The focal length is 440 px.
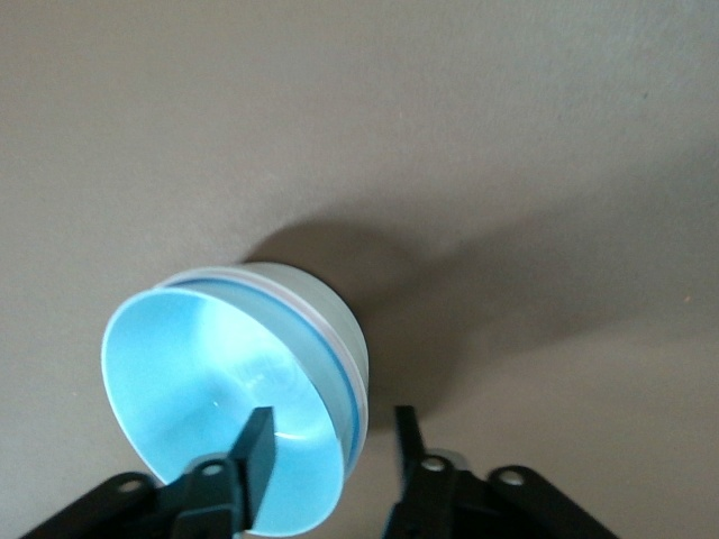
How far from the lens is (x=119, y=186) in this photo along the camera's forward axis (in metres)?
0.22

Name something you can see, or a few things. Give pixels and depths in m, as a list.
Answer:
- white bowl wall (326, 309): 0.178 m

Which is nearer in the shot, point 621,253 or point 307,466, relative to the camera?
point 621,253

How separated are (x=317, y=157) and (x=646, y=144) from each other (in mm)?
129

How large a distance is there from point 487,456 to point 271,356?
117 millimetres

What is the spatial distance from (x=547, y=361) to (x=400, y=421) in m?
0.08

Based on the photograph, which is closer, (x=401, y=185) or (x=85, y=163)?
(x=401, y=185)

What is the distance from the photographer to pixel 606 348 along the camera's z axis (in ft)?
0.60

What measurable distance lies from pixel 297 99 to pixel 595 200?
0.424 ft

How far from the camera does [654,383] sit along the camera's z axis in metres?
0.18

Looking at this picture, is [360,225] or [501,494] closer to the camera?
[501,494]

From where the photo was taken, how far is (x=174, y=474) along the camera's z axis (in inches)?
7.47

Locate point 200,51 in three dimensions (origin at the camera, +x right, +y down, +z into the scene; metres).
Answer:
(-0.072, -0.098, 0.192)

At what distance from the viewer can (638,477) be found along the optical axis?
0.20 m

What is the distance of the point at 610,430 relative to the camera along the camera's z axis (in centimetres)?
19.3

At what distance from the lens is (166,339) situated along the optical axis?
200 millimetres

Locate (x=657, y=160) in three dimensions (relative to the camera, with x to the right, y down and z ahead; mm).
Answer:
(109, -41, 159)

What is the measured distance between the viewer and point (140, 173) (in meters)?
0.22
